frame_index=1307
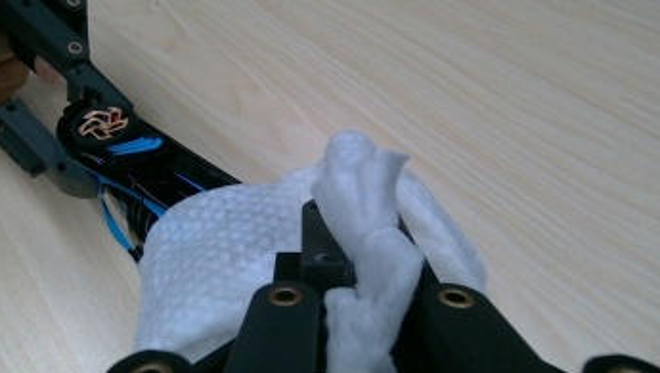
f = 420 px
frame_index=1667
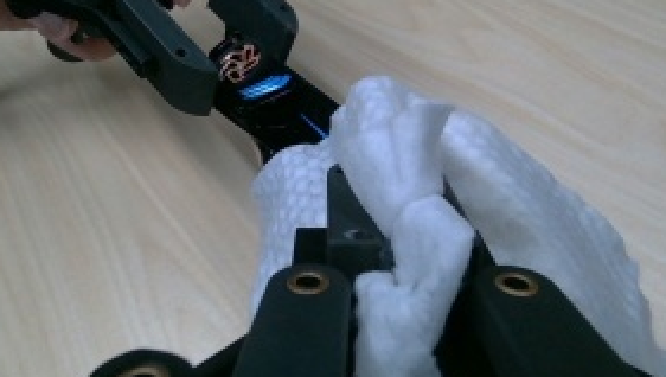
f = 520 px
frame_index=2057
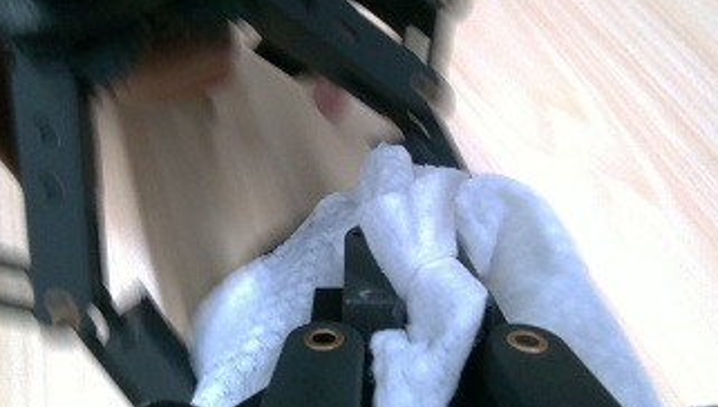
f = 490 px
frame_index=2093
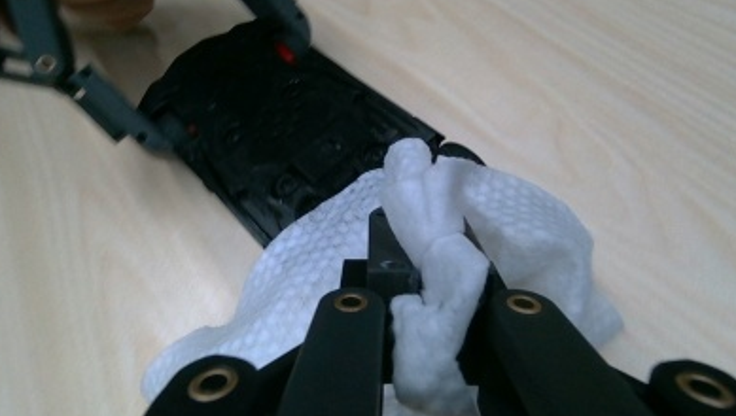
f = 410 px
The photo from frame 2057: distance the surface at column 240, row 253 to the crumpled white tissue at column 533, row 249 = 9.8 cm
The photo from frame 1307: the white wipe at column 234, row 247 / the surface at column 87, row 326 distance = 10.8 cm
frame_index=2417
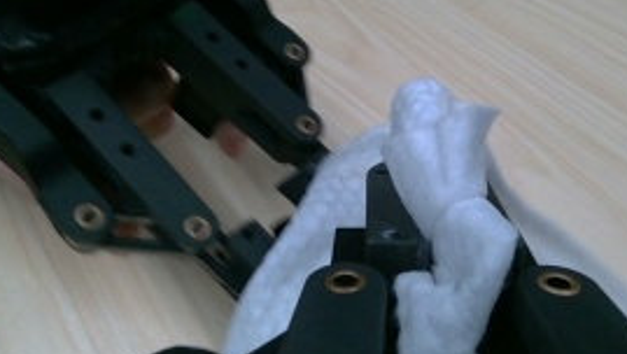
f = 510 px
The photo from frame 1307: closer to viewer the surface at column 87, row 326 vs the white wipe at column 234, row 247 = the white wipe at column 234, row 247
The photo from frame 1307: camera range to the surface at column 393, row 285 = 7.1 cm
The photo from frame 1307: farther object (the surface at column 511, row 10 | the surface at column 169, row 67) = the surface at column 511, row 10
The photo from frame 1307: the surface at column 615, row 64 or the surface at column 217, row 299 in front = the surface at column 217, row 299
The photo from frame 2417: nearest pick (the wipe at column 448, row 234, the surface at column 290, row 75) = the wipe at column 448, row 234
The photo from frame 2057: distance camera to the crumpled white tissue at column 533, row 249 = 8.7 cm
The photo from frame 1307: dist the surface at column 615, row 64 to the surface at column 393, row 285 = 29.8 cm
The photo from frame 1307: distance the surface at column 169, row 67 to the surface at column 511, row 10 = 25.5 cm
